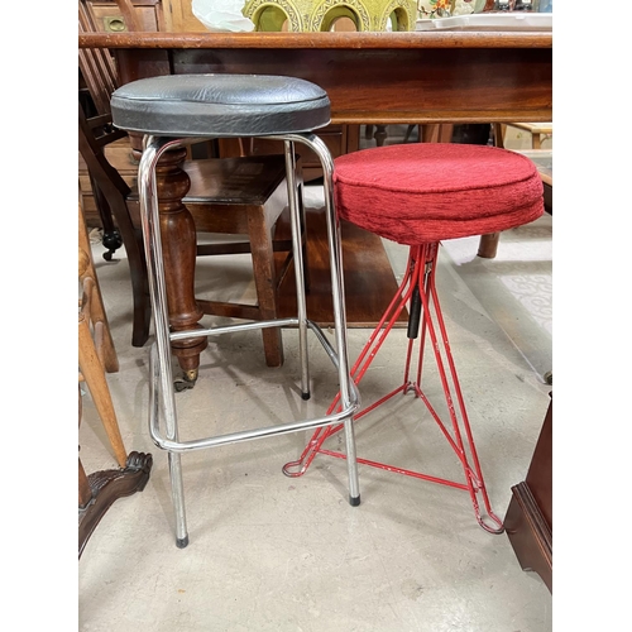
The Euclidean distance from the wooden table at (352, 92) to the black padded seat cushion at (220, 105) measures 21in.
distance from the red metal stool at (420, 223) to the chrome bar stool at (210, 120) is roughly 14in
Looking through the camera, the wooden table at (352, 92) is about 60in away.
